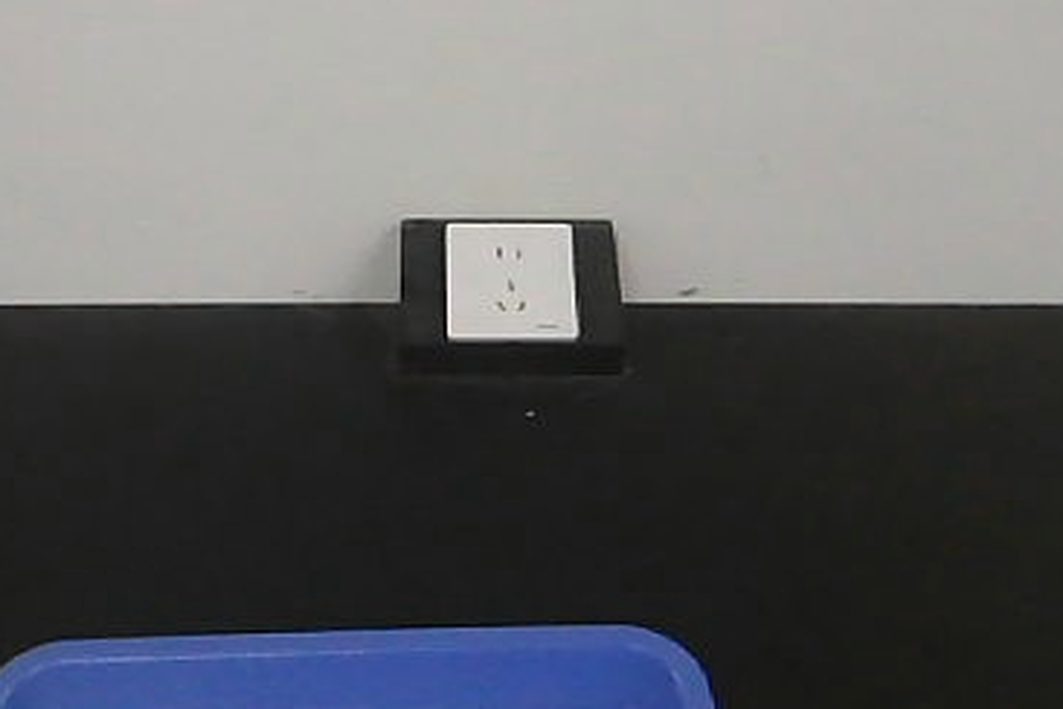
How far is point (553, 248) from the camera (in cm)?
95.1
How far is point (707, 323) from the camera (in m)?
1.000
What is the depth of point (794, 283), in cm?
100.2
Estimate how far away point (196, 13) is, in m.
0.918
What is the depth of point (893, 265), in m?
1.005
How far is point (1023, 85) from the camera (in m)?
0.951
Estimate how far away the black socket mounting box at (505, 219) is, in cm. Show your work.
Real size ≈ 14.5 cm
Endpoints: (399, 222), (611, 216)
Apparent size = √((611 - 399)² + (222 - 216)²) = 212 px
Focal length ≈ 1430 px
Depth = focal length × real size / apparent size = 1430 × 14.5 / 212 = 97.8 cm
